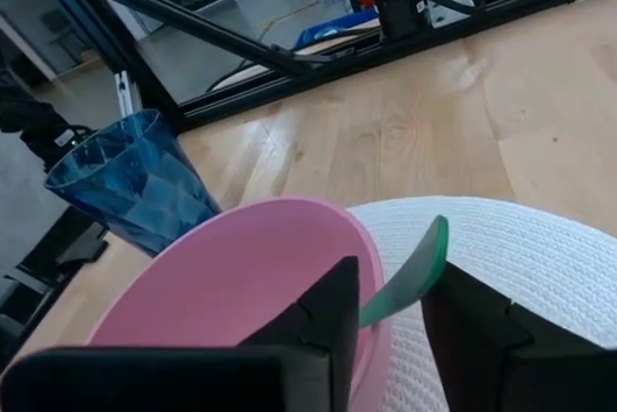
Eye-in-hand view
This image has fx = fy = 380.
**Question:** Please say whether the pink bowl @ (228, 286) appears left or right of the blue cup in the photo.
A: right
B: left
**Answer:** A

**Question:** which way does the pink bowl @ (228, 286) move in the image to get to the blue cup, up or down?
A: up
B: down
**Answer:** A

